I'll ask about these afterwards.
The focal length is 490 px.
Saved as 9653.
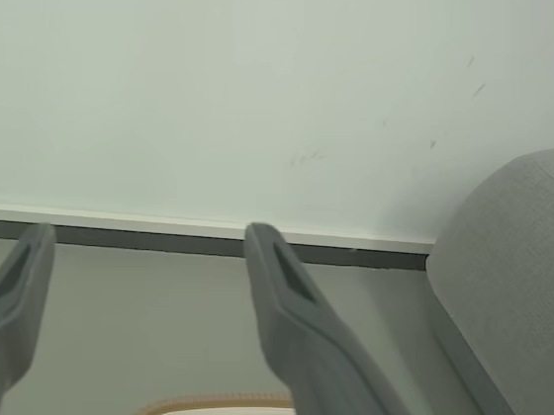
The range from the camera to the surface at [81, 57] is 60 centimeters.
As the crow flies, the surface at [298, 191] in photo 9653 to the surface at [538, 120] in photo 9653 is 37 centimeters.
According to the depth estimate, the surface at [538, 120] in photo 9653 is 84 centimeters from the camera.
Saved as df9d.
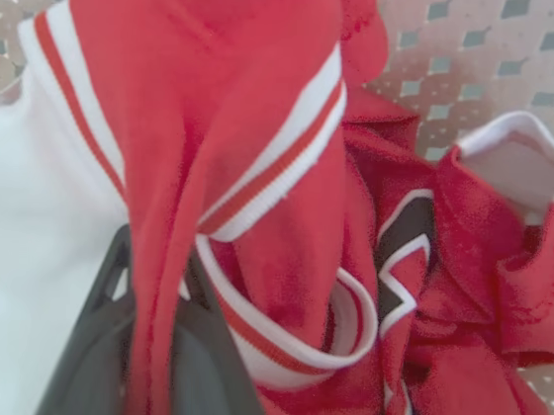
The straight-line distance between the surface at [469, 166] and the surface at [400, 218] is 2 centimeters.
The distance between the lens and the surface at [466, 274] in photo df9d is 15 centimeters.
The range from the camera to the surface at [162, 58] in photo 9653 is 64 centimeters.
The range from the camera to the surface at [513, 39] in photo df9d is 14 centimeters.
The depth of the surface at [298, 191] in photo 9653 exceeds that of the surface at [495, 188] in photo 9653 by 11 centimeters.
